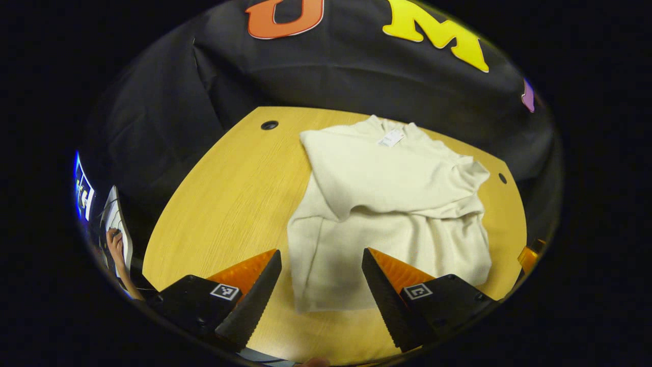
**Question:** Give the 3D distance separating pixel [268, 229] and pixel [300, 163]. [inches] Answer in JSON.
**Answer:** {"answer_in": 6.1}

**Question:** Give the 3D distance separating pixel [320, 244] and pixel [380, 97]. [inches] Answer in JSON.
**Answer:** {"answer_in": 17.4}

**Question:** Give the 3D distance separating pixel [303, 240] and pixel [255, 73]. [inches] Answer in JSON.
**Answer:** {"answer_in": 23.1}

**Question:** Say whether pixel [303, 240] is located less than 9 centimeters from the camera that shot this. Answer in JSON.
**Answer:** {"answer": false}

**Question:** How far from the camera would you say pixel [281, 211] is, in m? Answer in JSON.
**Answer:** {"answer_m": 0.255}

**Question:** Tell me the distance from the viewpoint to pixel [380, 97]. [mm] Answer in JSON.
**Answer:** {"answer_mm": 376}

